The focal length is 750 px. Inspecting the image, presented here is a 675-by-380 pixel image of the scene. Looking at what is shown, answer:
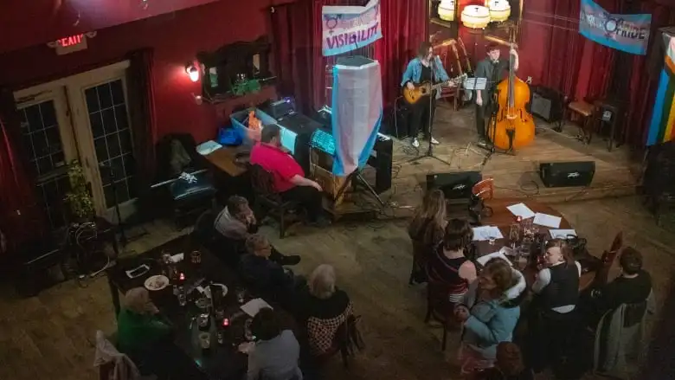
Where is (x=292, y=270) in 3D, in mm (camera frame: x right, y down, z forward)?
(-462, 834, 7773)

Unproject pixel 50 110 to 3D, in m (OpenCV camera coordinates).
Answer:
(-2.94, -0.82, 7.69)

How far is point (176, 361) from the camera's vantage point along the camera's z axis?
568 cm

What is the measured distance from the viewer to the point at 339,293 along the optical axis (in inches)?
228

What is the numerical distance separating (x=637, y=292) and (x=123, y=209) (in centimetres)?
560

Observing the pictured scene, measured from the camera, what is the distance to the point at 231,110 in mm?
9172

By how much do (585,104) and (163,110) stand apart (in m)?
5.61

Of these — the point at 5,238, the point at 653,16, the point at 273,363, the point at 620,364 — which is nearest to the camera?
the point at 273,363

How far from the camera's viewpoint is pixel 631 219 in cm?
857

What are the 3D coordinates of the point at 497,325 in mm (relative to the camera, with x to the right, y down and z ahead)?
(1169, 995, 5492)

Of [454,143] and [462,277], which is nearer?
[462,277]

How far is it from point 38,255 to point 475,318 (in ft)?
14.9

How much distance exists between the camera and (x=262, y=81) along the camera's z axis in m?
9.22

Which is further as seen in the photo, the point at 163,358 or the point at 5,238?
the point at 5,238

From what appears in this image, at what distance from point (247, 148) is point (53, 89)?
2342mm

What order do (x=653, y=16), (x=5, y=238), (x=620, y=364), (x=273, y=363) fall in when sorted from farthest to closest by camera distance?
1. (x=653, y=16)
2. (x=5, y=238)
3. (x=620, y=364)
4. (x=273, y=363)

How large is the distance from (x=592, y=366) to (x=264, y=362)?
9.36ft

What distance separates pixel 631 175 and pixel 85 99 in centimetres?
647

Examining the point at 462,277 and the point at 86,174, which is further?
the point at 86,174

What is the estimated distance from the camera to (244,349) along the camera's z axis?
554 centimetres

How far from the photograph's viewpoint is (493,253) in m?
6.67

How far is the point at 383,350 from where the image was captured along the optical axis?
22.0ft

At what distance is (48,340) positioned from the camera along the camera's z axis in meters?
6.95
